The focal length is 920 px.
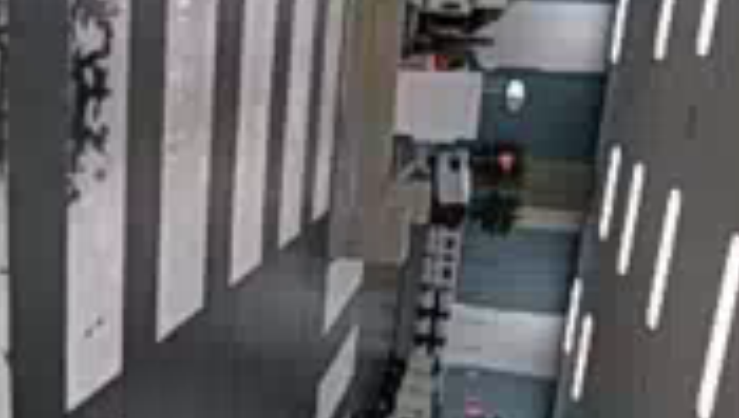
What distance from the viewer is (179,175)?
3.370 m

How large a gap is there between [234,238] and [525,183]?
38.435 feet

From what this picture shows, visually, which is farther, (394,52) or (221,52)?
(394,52)

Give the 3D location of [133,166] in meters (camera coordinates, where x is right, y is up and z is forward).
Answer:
(-0.759, 0.137, 2.898)

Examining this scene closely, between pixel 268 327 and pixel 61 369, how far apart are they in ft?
8.605

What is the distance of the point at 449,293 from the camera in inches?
618.43

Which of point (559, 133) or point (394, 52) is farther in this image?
point (559, 133)

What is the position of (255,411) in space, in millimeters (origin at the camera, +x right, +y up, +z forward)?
(-634, -1130, 5003)

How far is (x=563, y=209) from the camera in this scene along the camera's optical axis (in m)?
15.329

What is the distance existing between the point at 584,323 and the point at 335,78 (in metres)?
7.963

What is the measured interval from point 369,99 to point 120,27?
180.19 inches

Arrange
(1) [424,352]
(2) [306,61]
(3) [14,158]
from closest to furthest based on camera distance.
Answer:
1. (3) [14,158]
2. (2) [306,61]
3. (1) [424,352]

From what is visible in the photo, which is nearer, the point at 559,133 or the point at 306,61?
the point at 306,61

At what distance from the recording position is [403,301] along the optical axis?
45.732 ft

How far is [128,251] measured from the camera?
9.612ft

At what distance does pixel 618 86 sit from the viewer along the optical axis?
13.520 metres

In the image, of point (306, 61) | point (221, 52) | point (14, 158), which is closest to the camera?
point (14, 158)

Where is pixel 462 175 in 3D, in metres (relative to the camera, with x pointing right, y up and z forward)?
(1.296, 0.457, 14.014)

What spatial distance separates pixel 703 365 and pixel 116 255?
5081 millimetres

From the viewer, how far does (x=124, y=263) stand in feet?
9.550

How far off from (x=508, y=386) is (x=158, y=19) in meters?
13.640

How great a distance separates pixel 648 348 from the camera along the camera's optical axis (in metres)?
8.690

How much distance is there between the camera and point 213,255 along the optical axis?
3886 mm
